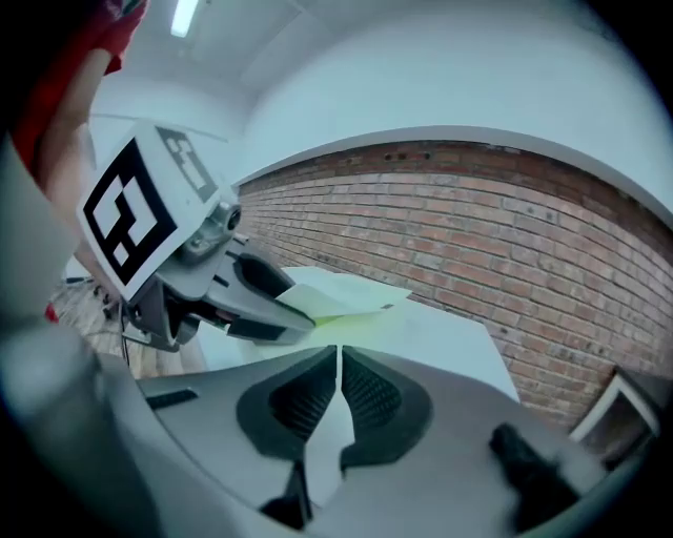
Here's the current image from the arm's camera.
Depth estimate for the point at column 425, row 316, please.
~453 mm
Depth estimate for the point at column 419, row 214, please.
~623 mm
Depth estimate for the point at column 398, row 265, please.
~692 mm
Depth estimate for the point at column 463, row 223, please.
~515 mm
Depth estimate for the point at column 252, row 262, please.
~151 mm
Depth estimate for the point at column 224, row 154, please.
~1824 mm
